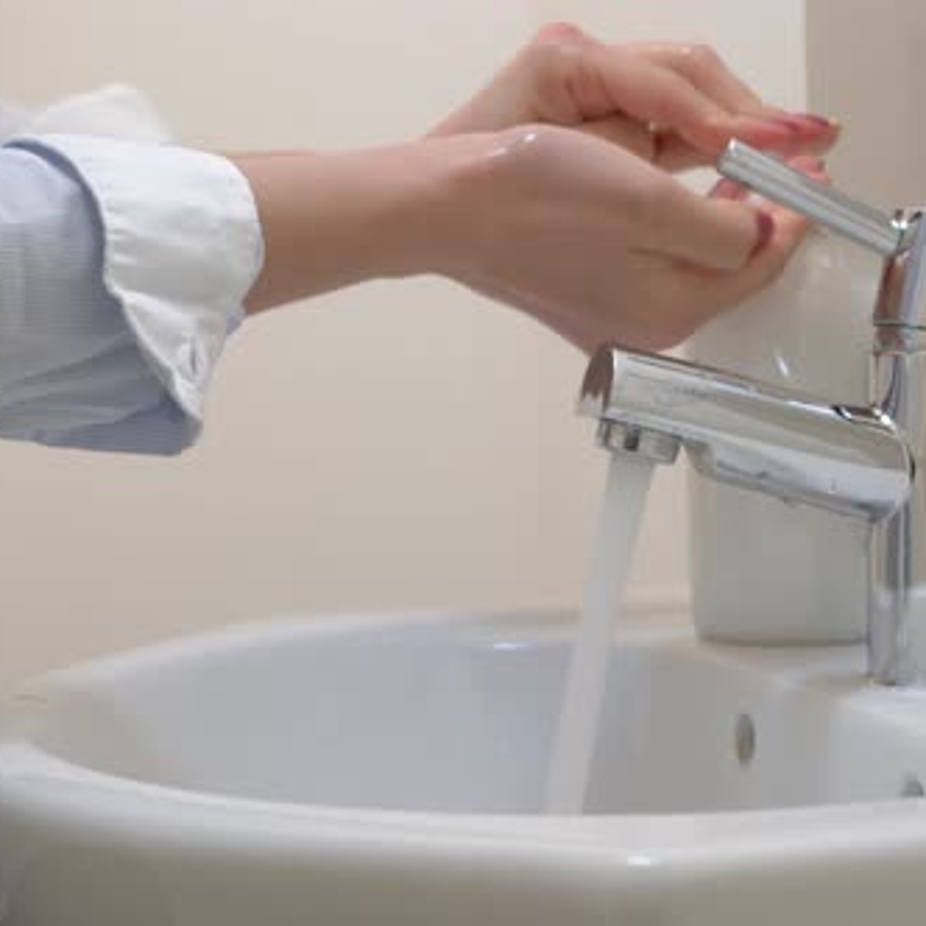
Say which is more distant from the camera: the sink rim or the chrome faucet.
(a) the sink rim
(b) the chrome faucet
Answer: (b)
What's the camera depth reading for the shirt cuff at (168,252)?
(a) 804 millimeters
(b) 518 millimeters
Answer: (a)
